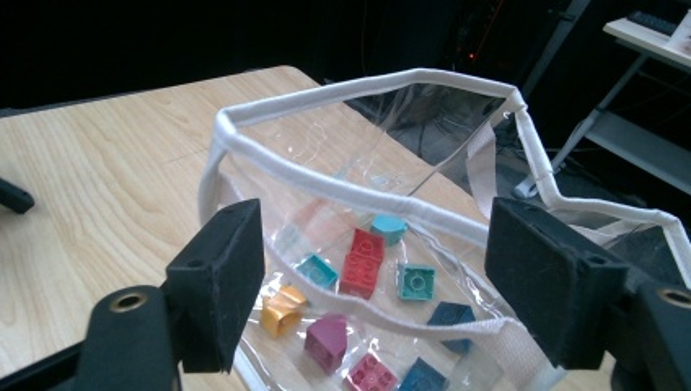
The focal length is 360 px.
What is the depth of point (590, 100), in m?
1.717
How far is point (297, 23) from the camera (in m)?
1.585
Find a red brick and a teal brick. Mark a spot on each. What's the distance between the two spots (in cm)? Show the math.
Red brick: at (364, 263), depth ~ 34.6 cm
Teal brick: at (416, 285), depth ~ 35.0 cm
Offset in the image plane ~ 5.7 cm
Depth offset = 35.0 - 34.6 = 0.4 cm
Straight-line distance = sqrt(offset in the image plane**2 + depth offset**2) = sqrt(5.7**2 + 0.4**2) = 5.7 cm
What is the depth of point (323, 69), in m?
1.654
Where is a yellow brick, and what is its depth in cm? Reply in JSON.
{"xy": [281, 311], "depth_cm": 27.9}
